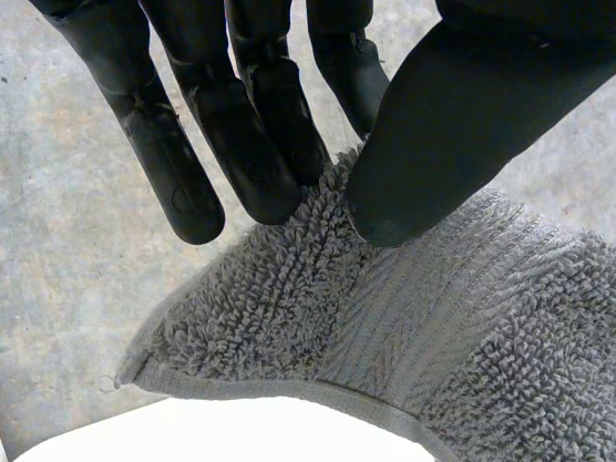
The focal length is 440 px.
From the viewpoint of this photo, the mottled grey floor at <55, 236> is 58.3 centimeters away.
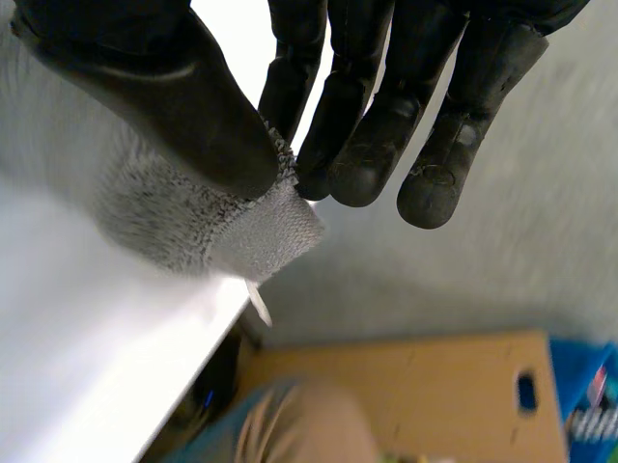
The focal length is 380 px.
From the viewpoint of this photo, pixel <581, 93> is 67.0 centimeters away.
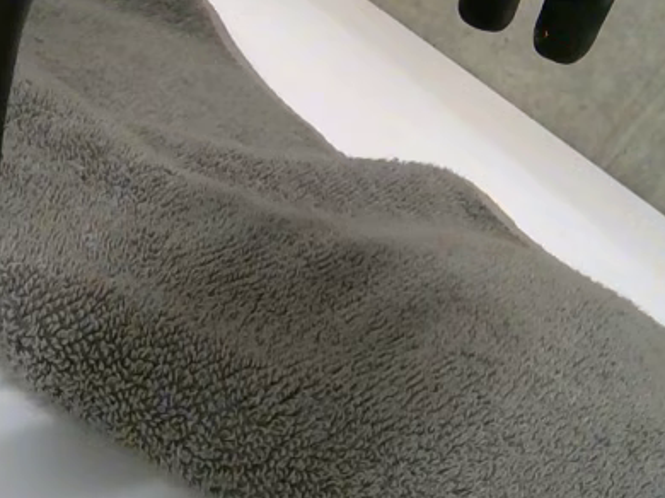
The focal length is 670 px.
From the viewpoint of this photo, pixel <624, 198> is 61.7 centimeters away.
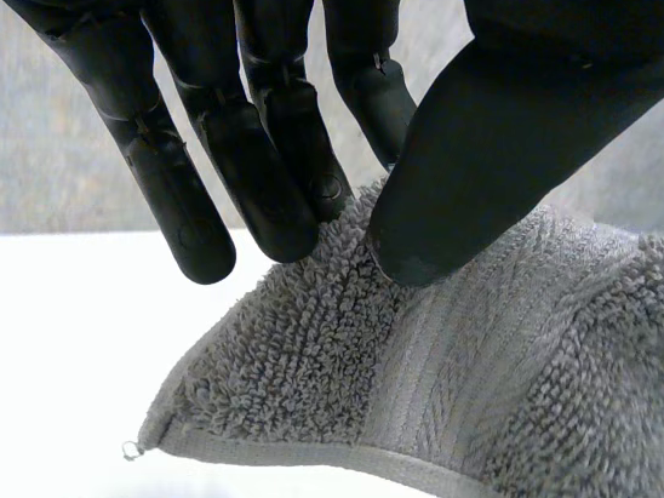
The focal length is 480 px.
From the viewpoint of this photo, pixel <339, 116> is 72.9 centimeters away.
